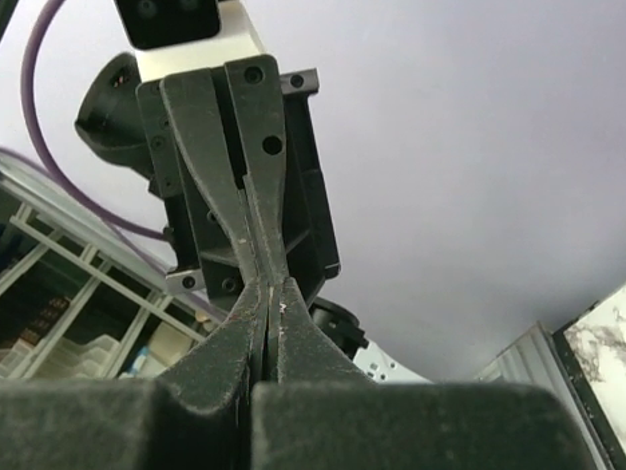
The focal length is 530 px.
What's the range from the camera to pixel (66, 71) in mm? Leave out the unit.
716
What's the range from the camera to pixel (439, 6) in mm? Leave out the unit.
650
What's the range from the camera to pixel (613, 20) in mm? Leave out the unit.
645
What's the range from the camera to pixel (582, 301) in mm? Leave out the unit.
846
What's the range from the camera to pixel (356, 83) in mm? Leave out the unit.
705
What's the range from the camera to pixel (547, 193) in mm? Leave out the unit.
763
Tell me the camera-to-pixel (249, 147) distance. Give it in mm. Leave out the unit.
205
